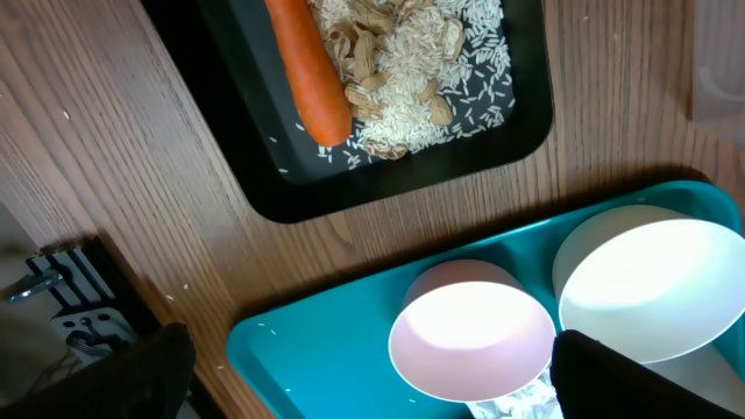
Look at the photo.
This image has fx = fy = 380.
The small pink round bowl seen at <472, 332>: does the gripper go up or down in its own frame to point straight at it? down
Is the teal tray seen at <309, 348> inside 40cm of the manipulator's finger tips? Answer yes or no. yes
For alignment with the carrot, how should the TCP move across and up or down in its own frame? 3.2cm to the left, 4.0cm up
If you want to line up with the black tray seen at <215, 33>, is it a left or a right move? left
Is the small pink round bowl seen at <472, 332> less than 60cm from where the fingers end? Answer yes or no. yes
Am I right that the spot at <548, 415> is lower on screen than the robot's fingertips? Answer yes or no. yes
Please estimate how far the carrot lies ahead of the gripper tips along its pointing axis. 15.3cm
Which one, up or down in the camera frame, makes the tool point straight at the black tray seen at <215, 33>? up
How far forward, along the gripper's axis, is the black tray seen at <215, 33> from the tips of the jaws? 18.0cm
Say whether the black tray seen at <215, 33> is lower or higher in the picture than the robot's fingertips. higher
